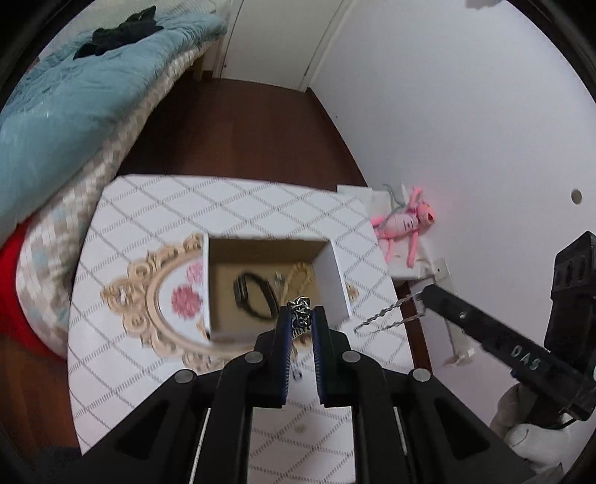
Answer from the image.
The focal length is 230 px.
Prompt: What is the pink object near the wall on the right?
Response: It is a pink stuffed toy.

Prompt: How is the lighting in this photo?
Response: Fairly dim, but objects are visible.

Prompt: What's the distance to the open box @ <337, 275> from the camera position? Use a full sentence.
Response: The open box @ <337, 275> lies at roughly 0.314 meters from the camera.

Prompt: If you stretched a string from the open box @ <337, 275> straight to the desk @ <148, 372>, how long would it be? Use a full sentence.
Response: The actual distance between the open box @ <337, 275> and the desk @ <148, 372> is close to 0.292 meters.

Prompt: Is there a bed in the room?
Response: Yes, on the left.

